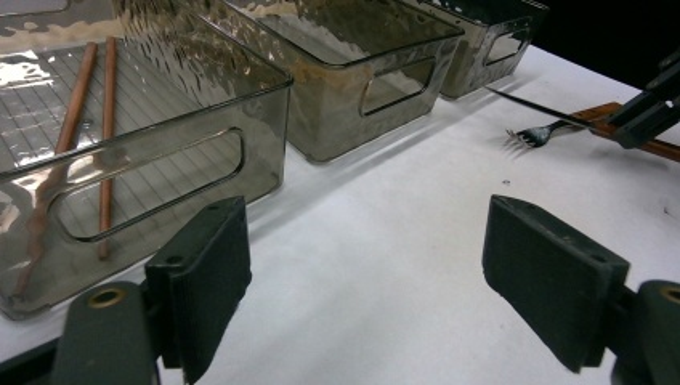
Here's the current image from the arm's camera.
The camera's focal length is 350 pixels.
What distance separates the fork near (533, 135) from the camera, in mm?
Around 323 mm
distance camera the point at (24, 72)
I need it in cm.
Around 27.6 cm
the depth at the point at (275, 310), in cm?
Around 17.1 cm
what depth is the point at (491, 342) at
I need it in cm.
Around 17.7 cm
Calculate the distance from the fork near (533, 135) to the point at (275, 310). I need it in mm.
Around 283 mm
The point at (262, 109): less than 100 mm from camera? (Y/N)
N
